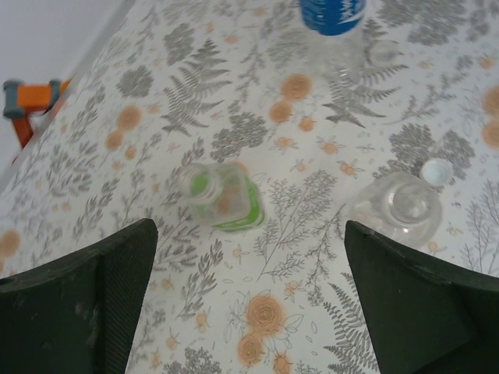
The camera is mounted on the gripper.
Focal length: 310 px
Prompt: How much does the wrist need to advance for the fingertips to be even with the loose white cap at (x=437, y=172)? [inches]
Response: 6.0 inches

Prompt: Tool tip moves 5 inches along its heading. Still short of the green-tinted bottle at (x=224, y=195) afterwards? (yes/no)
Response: No

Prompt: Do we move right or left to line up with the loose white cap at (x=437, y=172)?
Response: Right

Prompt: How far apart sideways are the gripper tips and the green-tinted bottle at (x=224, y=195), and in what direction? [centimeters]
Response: 2.1 centimeters to the left

